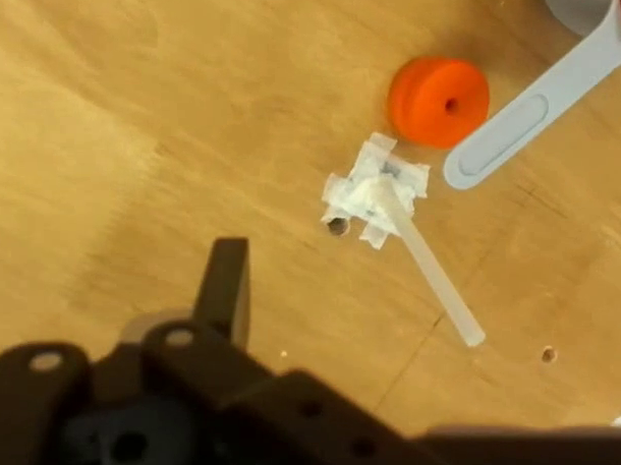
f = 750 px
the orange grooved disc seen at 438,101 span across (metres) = 0.041
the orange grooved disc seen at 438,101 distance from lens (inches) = 11.8
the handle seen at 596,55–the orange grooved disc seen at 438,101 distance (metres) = 0.061
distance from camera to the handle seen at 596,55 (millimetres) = 273
